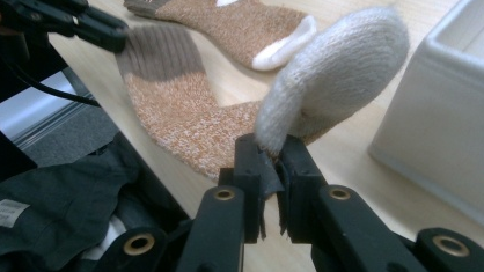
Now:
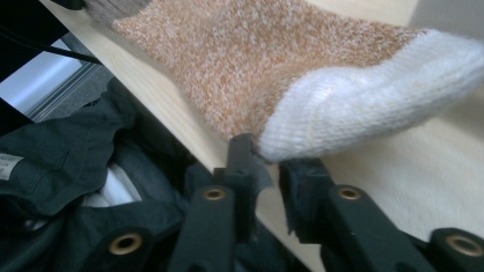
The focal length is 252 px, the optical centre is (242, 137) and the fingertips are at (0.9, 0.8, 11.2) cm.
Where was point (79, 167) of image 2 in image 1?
[82, 218]
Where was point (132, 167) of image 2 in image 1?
[131, 220]
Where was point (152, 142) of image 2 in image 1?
[151, 196]
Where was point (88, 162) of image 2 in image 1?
[91, 214]
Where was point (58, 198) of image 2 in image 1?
[61, 251]
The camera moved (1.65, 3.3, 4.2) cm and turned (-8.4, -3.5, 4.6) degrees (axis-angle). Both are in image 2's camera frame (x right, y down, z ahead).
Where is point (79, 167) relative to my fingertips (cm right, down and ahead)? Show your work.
Match in image 1: (82, 218)
Lens distortion: small
With the camera's turn undone = (82, 218) rotated by (8.4, 3.5, -4.6) degrees = (113, 188)
Disparity in x = 113 - 79 = 34 px
Pixels from centre = 113 - 242 = -129 px
Depth = (focal length * move right - pixels from centre * move ahead) / disparity = (252 * 1.65 - (-129) * 4.2) / 34 = (415.8 - (-541.8)) / 34 = 957.6 / 34 = 28.2 cm
Right of the camera ≈ -18.4 cm
Down from the camera ≈ 3.4 cm
Offset = (right, down, depth) - fingertips = (-18.4, 3.4, 28.2) - (0.9, 0.8, 11.2) = (-19.3, 2.6, 17.0) cm
Between the fingers? no
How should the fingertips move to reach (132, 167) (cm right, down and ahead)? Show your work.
Match in image 1: (131, 220)
Lens distortion: small
With the camera's turn undone = (131, 220) rotated by (8.4, 3.5, -4.6) degrees = (158, 187)
Disparity in x = 158 - 132 = 26 px
Pixels from centre = 158 - 242 = -84 px
Depth = (focal length * move right - pixels from centre * move ahead) / disparity = (252 * 1.65 - (-84) * 4.2) / 26 = (415.8 - (-352.8)) / 26 = 768.6 / 26 = 29.6 cm
Right of the camera = (x - centre x) * depth / focal length = (132 - 242) * 29.6 / 252 = -12.9 cm
Down from the camera = (y - centre y) * depth / focal length = (167 - 137) * 29.6 / 252 = 3.5 cm
Offset = (right, down, depth) - fingertips = (-12.9, 3.5, 29.6) - (0.9, 0.8, 11.2) = (-13.8, 2.7, 18.4) cm
Between the fingers? no
